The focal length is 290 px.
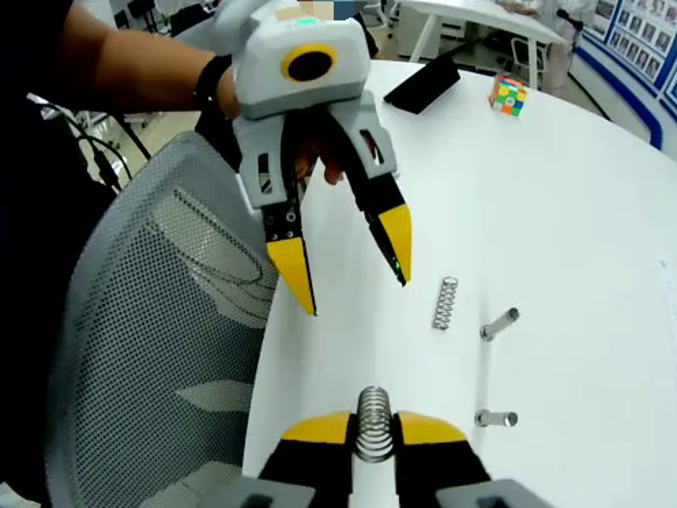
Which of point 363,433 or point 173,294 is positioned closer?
point 363,433

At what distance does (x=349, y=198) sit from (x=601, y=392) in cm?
37.4

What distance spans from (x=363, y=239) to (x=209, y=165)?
174mm

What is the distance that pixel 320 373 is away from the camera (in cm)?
23.9

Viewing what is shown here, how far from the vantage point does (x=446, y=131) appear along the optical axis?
0.399m

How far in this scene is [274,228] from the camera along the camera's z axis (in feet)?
0.524

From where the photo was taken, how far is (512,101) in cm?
40.5

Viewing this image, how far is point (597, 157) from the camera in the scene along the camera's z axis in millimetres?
371

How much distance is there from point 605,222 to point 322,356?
0.440 meters

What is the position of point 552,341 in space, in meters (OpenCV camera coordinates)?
(0.217, 0.086, 0.225)

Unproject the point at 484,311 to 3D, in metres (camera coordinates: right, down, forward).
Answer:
(0.142, 0.055, 0.252)

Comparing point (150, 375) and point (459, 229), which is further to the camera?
point (459, 229)

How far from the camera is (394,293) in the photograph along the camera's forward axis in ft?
0.889

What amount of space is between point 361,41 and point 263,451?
0.998ft

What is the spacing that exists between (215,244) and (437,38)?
266.3 centimetres

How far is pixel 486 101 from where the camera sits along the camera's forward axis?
453 mm

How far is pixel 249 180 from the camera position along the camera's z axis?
0.517 ft

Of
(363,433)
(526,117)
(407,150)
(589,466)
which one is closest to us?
(363,433)

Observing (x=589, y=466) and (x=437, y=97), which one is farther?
(x=437, y=97)

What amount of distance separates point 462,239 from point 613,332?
0.230 metres

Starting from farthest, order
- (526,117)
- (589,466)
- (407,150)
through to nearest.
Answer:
(526,117)
(407,150)
(589,466)

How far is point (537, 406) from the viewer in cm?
19.5

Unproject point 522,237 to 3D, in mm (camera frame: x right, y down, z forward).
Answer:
(215, -24, 290)
